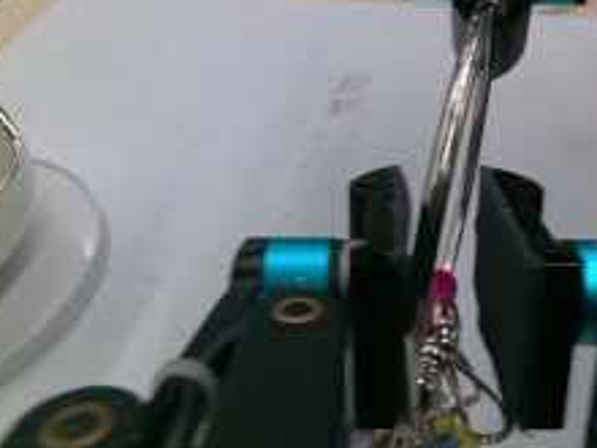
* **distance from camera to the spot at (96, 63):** 48.6cm
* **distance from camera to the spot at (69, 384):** 29.5cm
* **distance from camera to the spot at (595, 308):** 7.6cm
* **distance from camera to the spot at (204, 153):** 40.0cm
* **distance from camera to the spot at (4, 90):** 46.9cm
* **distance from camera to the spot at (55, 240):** 34.0cm
